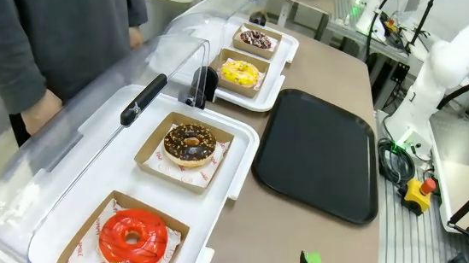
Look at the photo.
**Relative to the chocolate-iced donut seen at column 190, row 143, how far left/right, up/down and forward/back is the red-iced donut seen at column 136, row 225, using the camera's directions? Answer in centimeters. Positive means right and up and forward.**
-7.2, -12.3, -12.1

**Does the chocolate-iced donut seen at column 190, row 143 measure narrower than 7 centimeters?**
No

